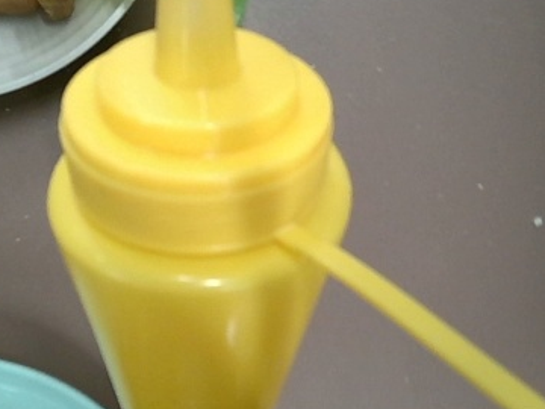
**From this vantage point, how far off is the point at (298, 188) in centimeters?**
7.0 centimeters.

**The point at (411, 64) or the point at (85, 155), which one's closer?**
The point at (85, 155), it seems.

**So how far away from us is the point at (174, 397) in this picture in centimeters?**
Depth: 8.6 centimeters.

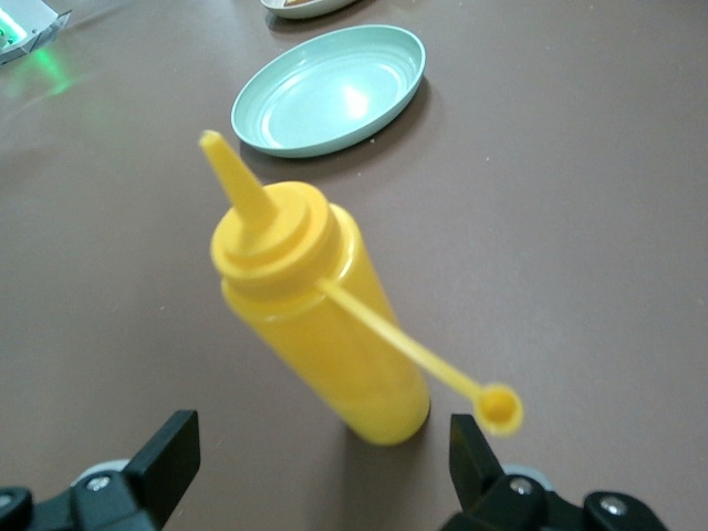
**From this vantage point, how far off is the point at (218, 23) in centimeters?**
67.4 centimeters.

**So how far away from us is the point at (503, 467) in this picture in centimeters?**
Depth: 20.0 centimeters.

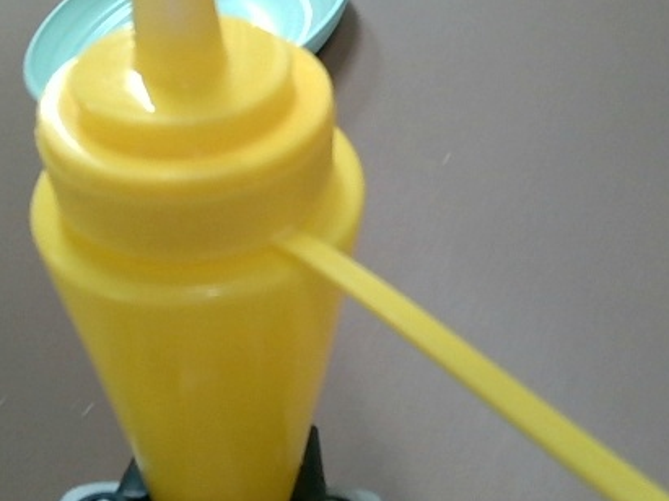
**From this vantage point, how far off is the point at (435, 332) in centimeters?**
7.9 centimeters.

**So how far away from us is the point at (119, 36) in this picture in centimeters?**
Depth: 7.5 centimeters.

